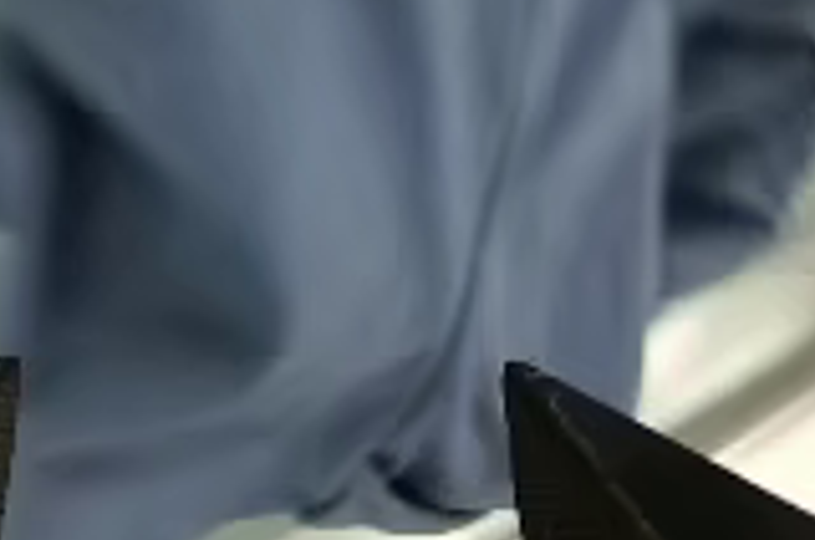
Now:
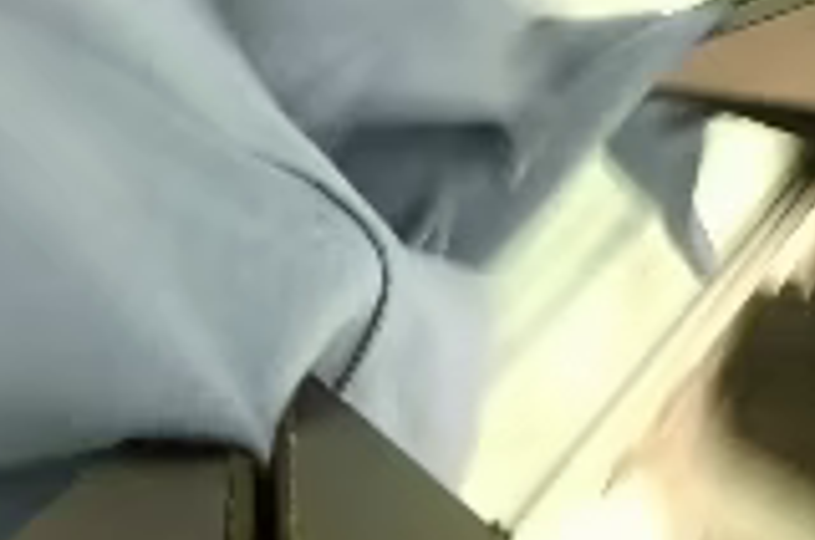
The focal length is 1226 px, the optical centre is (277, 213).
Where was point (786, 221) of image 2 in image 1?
out of view
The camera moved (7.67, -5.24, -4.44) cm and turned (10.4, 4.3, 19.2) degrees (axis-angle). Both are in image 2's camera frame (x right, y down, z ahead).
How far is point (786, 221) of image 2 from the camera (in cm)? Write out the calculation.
Match in image 1: out of view, so can't triangulate
Depth by eye ≈ 63.5 cm
